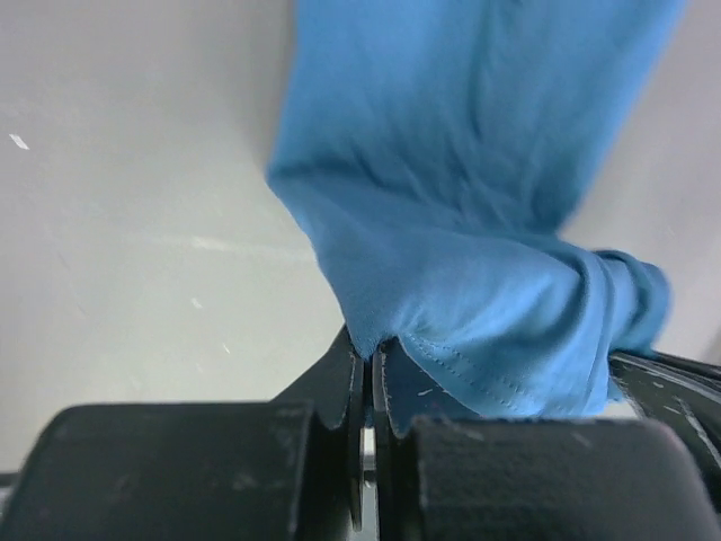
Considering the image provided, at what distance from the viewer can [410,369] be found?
0.319 ft

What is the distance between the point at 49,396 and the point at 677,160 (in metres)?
0.457

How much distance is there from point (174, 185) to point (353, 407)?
0.198 meters

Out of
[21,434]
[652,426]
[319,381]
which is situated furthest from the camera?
[21,434]

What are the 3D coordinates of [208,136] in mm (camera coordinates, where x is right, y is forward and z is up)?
(-81, 227, 69)

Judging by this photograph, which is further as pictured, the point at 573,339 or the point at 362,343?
the point at 573,339

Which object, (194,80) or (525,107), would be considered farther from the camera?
(525,107)

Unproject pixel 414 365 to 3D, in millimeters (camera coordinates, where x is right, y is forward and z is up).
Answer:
(11, 99, -21)

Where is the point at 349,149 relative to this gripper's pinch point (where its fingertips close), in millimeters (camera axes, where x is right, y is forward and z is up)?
(-10, 91, 86)

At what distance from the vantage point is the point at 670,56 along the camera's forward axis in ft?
0.903

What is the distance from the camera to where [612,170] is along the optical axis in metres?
0.306

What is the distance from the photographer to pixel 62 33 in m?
0.191

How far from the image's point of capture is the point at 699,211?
1.139 ft

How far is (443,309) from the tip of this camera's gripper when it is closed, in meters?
0.026

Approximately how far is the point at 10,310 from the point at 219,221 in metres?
0.125

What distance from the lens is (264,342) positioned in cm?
29.6

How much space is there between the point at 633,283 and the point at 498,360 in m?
0.097

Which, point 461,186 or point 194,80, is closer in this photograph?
point 194,80

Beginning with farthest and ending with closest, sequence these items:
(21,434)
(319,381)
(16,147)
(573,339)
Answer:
1. (21,434)
2. (16,147)
3. (573,339)
4. (319,381)

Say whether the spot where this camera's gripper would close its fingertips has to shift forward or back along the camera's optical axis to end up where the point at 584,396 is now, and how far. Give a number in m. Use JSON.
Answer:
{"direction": "forward", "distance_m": 0.052}

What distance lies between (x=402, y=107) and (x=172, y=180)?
13.0cm

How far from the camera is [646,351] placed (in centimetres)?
22.4

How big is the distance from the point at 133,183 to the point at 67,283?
7.1 cm

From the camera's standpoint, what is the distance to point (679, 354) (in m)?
0.435

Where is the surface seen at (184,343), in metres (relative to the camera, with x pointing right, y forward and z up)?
(-0.116, 0.280, -0.046)

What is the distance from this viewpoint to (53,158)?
212mm

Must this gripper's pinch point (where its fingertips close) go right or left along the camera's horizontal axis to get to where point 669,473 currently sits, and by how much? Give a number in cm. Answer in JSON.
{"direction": "right", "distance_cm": 2.0}
